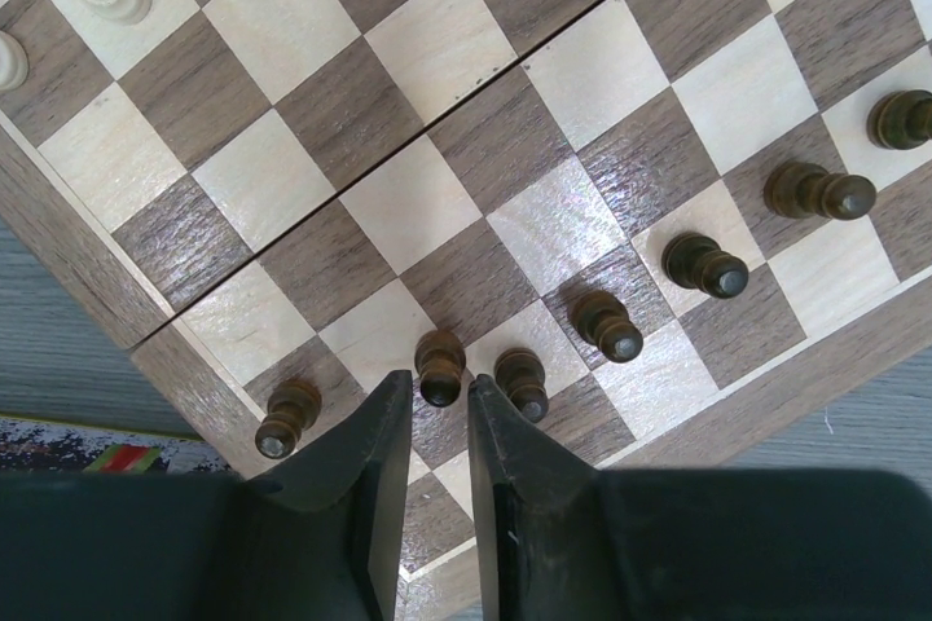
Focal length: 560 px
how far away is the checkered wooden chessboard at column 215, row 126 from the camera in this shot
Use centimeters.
15.2 cm.
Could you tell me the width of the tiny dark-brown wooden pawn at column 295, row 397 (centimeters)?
1.2 cm.
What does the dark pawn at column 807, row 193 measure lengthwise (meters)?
0.027 m.
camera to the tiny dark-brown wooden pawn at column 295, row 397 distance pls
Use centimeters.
16.7 cm.
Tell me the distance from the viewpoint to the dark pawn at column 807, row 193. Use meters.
0.145 m.
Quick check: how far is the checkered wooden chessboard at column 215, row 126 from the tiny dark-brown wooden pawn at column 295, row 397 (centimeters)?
8.0 cm.
